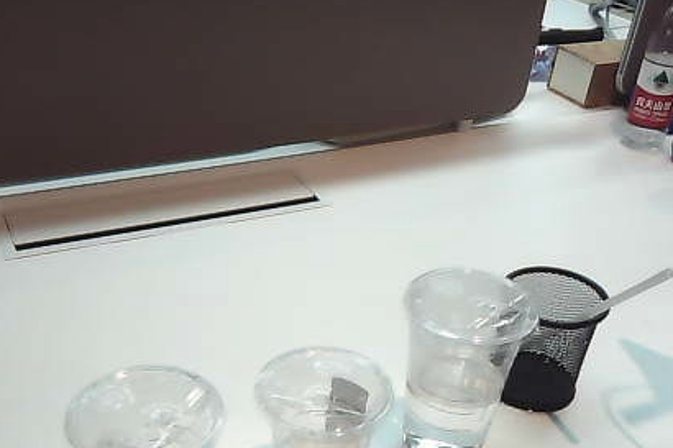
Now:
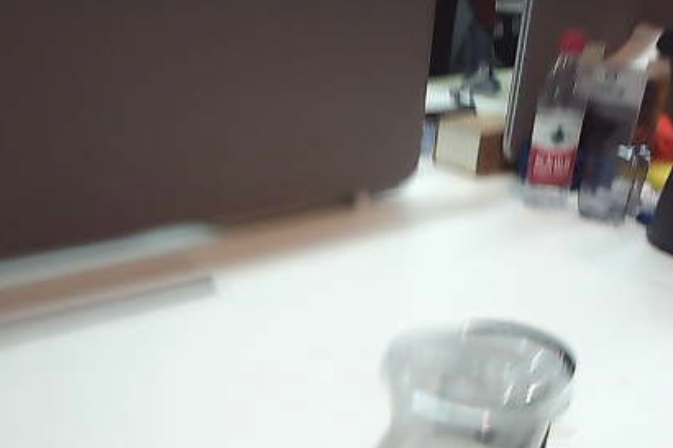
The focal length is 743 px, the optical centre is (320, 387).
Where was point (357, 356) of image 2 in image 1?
hidden
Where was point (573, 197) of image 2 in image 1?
[668, 141]
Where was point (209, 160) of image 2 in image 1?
[327, 86]
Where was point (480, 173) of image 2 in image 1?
[588, 105]
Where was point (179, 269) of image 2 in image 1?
[291, 183]
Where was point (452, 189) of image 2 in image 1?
[555, 121]
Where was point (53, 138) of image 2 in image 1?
[197, 64]
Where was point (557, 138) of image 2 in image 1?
[660, 83]
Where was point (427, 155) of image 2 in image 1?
[541, 81]
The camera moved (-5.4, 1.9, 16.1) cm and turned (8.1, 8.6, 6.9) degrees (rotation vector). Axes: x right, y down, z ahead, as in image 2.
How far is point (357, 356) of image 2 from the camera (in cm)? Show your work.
Match in image 1: hidden, so can't triangulate
Depth by eye ≈ 69.3 cm
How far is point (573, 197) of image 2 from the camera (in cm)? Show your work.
Match in image 1: (668, 141)
Lens distortion: small
Without the rotation = (668, 141) rotated by (-8.1, -8.6, -6.9) degrees = (508, 233)
Parallax in x = 508 - 573 = -65 px
Pixels from centre = 508 - 320 = 188 px
Depth = (focal length · move right - pixels from centre · move ahead) / parallax = (743 · (-5.4) - 188 · 16.1) / (-65) = (-4012.2 - 3026.8) / (-65) = -7039 / (-65) = 108.3 cm
